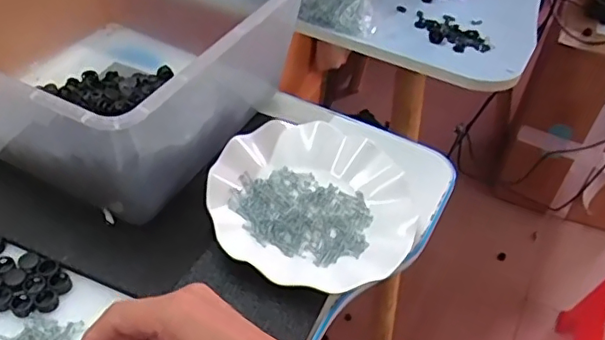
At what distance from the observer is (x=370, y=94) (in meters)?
1.751

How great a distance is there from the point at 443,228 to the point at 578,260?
0.353m

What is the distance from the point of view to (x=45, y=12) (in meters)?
0.647

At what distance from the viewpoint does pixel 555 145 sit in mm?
1256

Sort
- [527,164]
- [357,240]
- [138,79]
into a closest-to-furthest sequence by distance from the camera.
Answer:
[357,240] < [138,79] < [527,164]

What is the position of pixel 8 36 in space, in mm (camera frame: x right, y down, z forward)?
(-309, -139, 615)

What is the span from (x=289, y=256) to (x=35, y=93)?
0.225 metres

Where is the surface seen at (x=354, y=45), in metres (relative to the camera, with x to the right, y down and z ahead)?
(0.058, -0.136, 0.638)

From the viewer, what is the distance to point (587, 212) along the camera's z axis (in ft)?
4.532

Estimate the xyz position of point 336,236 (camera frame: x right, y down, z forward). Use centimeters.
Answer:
(3.0, 5.9, 49.7)

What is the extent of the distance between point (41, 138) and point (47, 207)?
0.092m

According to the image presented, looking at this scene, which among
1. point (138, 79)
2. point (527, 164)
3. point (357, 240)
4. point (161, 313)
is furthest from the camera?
point (527, 164)

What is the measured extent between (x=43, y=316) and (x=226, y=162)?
19.3cm

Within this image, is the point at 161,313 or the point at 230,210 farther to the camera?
the point at 230,210

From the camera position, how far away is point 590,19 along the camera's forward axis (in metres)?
1.223

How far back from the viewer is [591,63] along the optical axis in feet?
3.853

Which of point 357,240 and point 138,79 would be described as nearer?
point 357,240

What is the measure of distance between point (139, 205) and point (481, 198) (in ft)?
3.622

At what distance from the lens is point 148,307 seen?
0.352 m

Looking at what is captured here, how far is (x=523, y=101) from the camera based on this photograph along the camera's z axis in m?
1.391

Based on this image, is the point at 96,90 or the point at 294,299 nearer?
the point at 294,299

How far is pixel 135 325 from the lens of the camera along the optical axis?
1.154ft

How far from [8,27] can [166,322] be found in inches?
16.70
